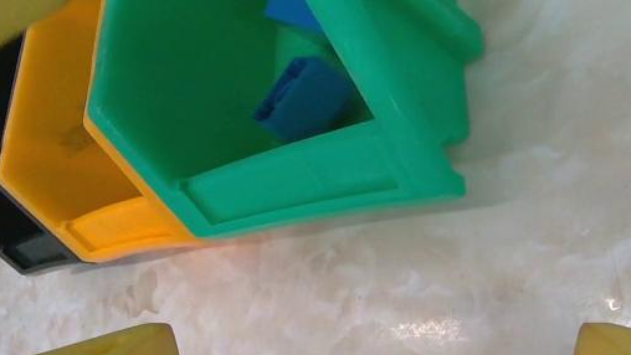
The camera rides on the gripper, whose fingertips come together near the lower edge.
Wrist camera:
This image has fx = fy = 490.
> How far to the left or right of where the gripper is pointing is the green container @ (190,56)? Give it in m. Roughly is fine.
0.08 m to the left
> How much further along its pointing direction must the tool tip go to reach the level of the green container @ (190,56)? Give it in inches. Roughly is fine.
5 in
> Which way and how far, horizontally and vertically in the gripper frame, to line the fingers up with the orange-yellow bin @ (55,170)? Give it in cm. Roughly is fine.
17 cm to the left; 5 cm down
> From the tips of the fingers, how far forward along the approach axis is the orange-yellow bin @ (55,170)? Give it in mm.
168 mm
